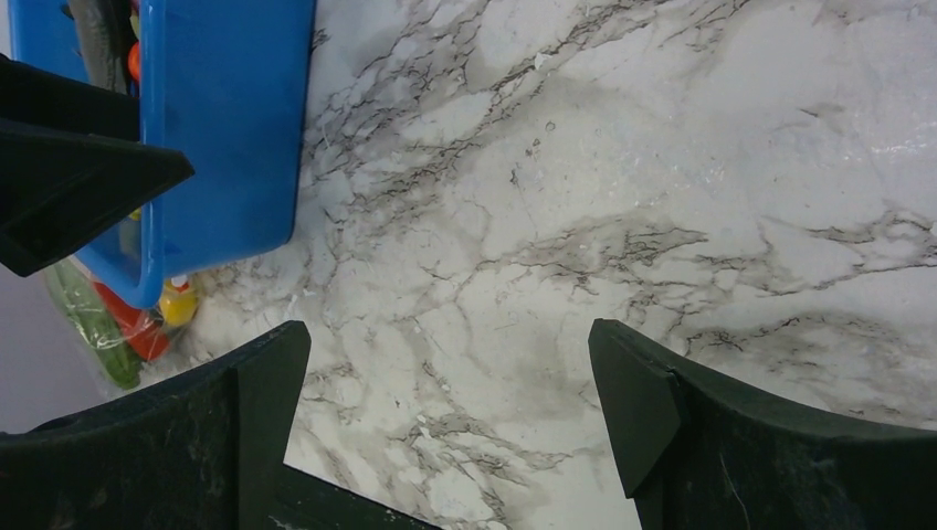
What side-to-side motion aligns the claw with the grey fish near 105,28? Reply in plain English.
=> With respect to the gripper tips, the lateral displacement of the grey fish near 105,28 is 29.2 cm to the left.
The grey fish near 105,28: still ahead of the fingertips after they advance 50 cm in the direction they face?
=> no
